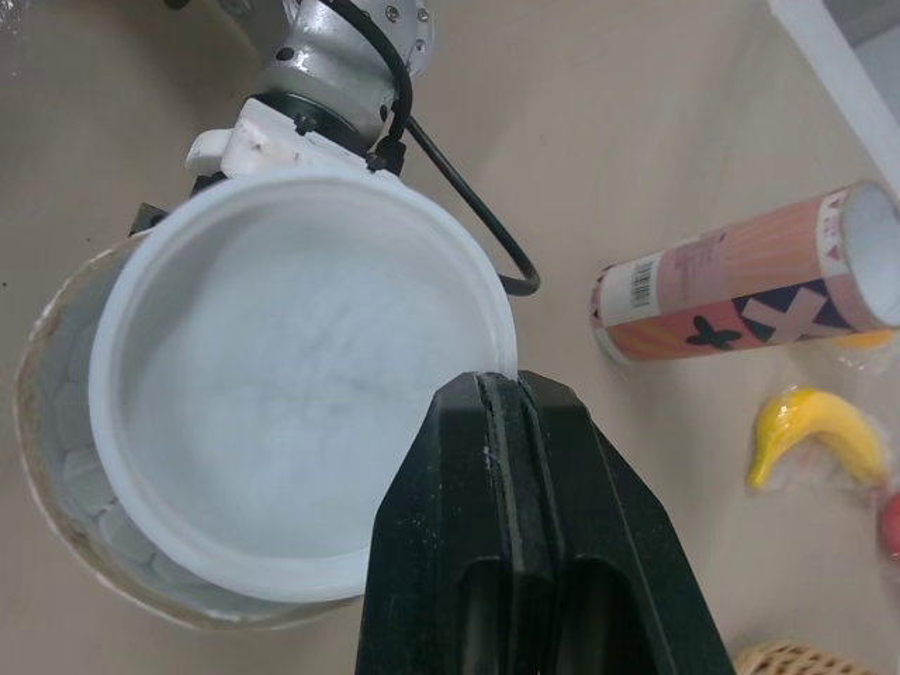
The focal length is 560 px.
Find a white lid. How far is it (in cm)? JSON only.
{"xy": [296, 401], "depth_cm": 10.8}
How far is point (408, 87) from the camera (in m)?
0.200
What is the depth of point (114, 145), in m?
0.213
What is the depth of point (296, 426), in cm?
10.8
